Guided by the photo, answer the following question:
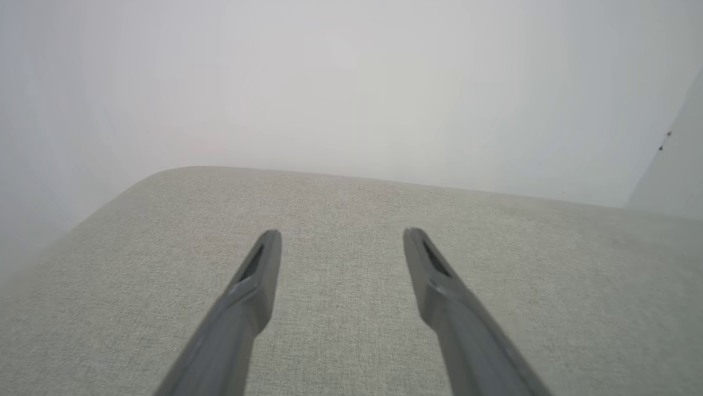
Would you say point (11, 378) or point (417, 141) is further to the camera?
point (417, 141)

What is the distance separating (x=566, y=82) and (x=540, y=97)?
5.5cm

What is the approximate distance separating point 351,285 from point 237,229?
0.507ft

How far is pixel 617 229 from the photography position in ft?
1.462

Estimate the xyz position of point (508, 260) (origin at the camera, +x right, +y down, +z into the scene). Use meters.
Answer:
(0.172, 0.069, 0.343)

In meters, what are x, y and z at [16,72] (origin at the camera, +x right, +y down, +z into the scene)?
(-0.698, -0.261, 0.586)

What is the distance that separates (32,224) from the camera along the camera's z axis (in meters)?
0.743

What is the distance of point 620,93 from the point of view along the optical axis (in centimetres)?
63.7

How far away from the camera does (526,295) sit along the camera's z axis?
0.301 m

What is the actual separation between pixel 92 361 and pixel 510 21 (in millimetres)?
742

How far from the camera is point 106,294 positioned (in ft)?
0.873

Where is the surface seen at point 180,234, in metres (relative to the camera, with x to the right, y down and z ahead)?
(-0.194, 0.041, 0.346)

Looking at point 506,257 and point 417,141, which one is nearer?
point 506,257

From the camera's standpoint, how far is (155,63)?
596 mm

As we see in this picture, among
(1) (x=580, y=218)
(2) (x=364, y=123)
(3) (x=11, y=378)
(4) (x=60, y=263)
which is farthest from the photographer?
(2) (x=364, y=123)

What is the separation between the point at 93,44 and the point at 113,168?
0.279 meters

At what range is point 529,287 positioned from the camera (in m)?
0.310

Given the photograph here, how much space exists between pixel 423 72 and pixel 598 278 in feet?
1.486

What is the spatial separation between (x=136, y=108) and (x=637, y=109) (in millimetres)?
1082

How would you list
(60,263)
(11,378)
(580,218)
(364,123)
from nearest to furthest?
(11,378)
(60,263)
(580,218)
(364,123)

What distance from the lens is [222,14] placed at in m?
0.552

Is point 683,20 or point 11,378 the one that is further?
point 683,20

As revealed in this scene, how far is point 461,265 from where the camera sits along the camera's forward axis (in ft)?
1.078
